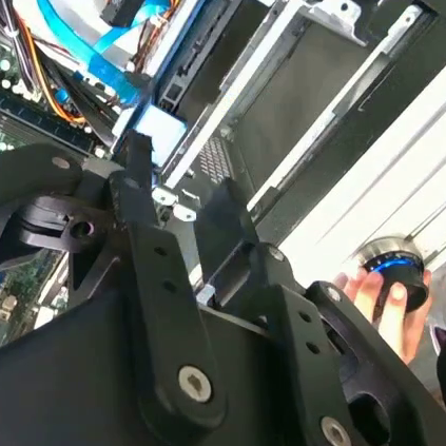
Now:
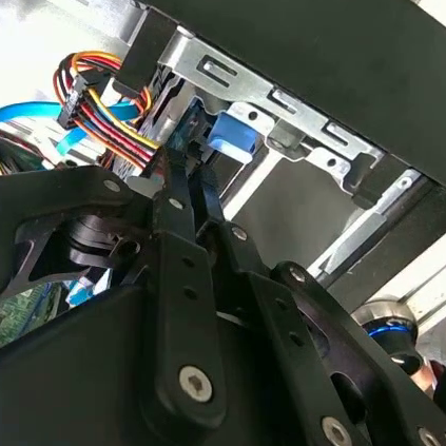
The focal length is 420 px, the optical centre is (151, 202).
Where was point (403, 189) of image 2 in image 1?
[407, 26]
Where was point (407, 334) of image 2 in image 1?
[413, 268]
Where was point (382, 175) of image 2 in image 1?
[388, 12]
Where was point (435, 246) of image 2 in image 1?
[441, 180]
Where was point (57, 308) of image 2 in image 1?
hidden
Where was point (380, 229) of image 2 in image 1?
[386, 66]
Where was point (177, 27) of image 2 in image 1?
out of view
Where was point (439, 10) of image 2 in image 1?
out of view
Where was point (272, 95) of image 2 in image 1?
out of view
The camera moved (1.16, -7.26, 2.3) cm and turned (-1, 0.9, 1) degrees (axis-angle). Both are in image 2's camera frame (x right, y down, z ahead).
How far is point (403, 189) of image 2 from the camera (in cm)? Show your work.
Match in image 1: (407, 26)
Lens distortion: small
Corrected for the turn = (407, 26) rotated by (1, -0.9, -1) degrees = (397, 15)
Disparity in y = 15 - 189 = -174 px
Pixels from centre = 15 - 202 = -187 px
Depth = (focal length × move down - pixels from centre × move ahead) / disparity = (420 × (-7.26) - (-187) × 2.3) / (-174) = (-3049.2 - (-430.1)) / (-174) = -2619.1 / (-174) = 15.1 cm
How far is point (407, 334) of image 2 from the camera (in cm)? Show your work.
Match in image 1: (413, 268)
Lens distortion: small
Corrected for the turn = (413, 268) rotated by (1, -0.9, -1) degrees = (404, 255)
Disparity in y = 255 - 334 = -79 px
Pixels from centre = 255 - 202 = 53 px
Depth = (focal length × move down - pixels from centre × move ahead) / disparity = (420 × (-7.26) - 53 × 2.3) / (-79) = (-3049.2 - 121.9) / (-79) = -3171.1 / (-79) = 40.1 cm
